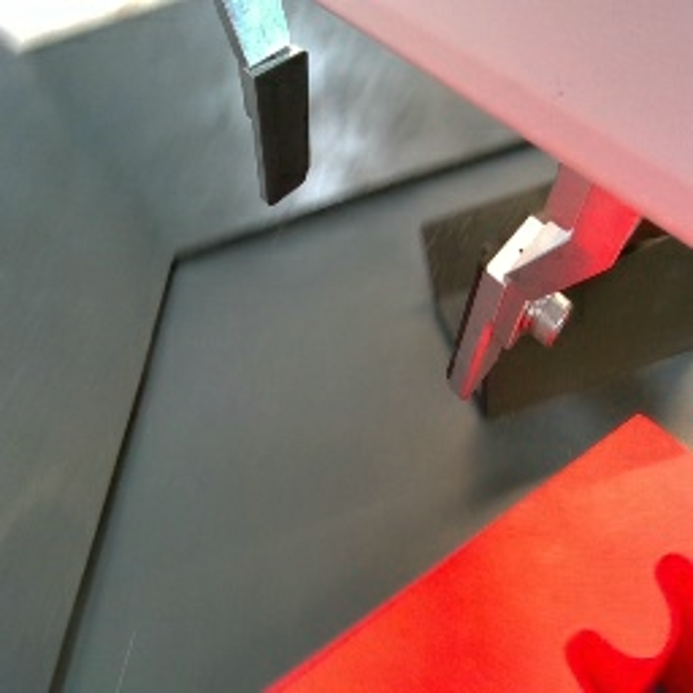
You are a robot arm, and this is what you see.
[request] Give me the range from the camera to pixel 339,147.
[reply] 39.7 centimetres
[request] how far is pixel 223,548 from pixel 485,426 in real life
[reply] 14.0 centimetres
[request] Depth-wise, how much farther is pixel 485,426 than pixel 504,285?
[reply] 11.3 centimetres
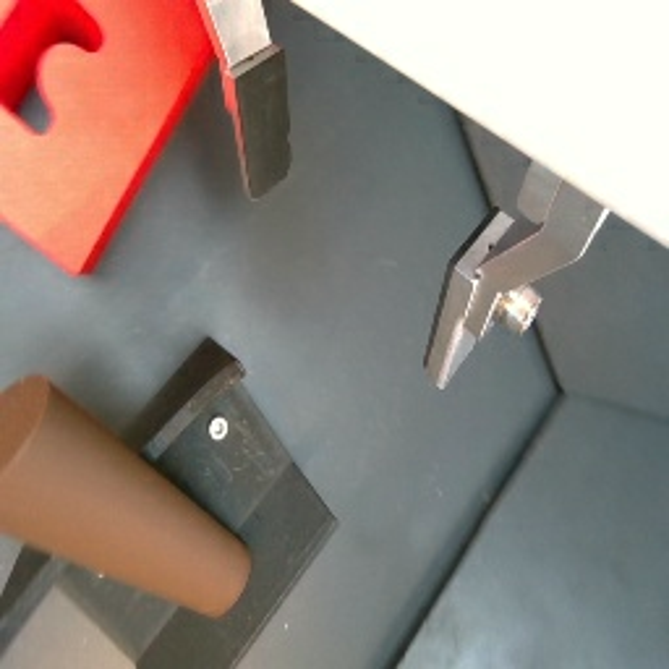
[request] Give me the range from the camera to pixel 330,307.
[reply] 26.4 centimetres
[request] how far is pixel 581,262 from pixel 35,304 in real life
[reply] 35.3 centimetres
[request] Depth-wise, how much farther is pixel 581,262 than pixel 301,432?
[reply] 4.4 centimetres
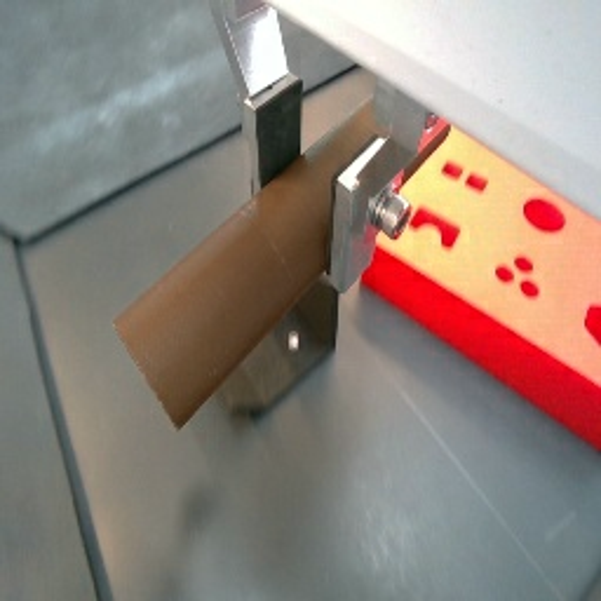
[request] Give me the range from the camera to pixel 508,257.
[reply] 31.0 centimetres
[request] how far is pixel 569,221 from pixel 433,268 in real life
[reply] 13.6 centimetres
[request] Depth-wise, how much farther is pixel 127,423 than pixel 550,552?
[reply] 5.9 centimetres
